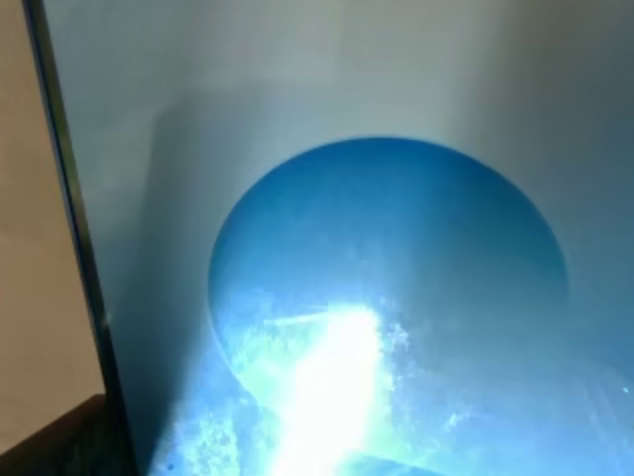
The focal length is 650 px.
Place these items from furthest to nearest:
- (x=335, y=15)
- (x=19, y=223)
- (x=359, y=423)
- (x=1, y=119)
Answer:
(x=19, y=223), (x=1, y=119), (x=359, y=423), (x=335, y=15)

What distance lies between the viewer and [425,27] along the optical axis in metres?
0.063

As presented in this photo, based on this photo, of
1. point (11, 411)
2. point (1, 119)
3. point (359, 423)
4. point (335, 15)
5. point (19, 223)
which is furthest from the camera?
point (11, 411)

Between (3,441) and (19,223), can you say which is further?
(3,441)

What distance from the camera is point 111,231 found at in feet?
0.257

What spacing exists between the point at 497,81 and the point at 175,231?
4.0cm

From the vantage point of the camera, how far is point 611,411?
7.9cm

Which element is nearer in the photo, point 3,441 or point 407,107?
point 407,107

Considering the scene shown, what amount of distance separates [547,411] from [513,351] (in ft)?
0.033

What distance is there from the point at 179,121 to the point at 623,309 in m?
0.055

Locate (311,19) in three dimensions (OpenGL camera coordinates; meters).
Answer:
(0.000, 0.022, -0.065)

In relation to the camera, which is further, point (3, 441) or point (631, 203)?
point (3, 441)

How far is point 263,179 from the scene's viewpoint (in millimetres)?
73

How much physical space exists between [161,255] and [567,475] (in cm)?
5.9

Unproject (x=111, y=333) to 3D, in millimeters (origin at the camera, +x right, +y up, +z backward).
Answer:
(-25, -12, -85)

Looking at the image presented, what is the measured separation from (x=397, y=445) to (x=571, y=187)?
41 millimetres

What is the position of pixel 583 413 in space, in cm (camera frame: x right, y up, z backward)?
(3.4, -2.2, -8.0)

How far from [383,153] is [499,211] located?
0.014 meters

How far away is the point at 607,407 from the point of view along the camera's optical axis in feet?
0.259

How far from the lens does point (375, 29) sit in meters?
0.064

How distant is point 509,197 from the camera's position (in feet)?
0.228

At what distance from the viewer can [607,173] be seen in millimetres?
66

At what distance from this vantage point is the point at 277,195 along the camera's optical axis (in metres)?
0.074
